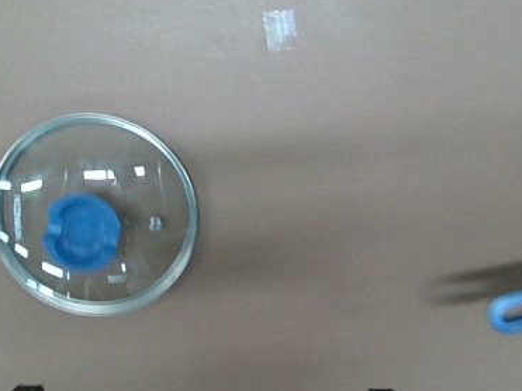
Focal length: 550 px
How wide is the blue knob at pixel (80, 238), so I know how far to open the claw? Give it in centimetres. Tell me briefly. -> Close to 5.6 cm.
